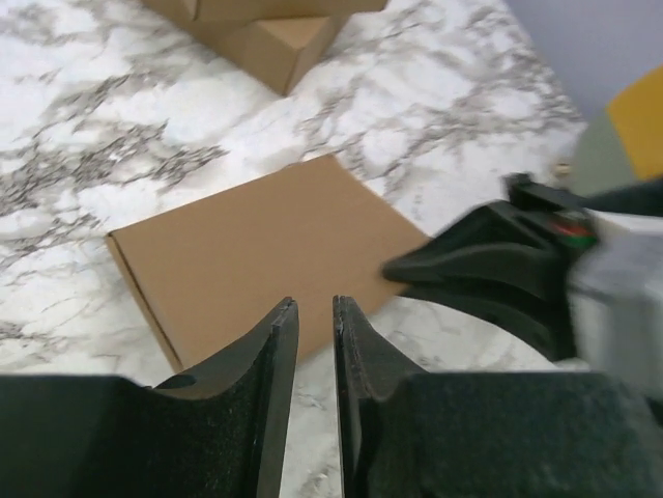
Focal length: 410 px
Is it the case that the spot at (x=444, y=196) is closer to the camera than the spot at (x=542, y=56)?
yes
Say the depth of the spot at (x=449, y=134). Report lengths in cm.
Its depth is about 49.3 cm.
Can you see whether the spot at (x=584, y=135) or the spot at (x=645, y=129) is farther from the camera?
The spot at (x=584, y=135) is the farther one.
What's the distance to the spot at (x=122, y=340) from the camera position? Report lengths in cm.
Looks like 28.6 cm.
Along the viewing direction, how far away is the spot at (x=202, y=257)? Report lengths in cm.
About 27.0 cm from the camera.
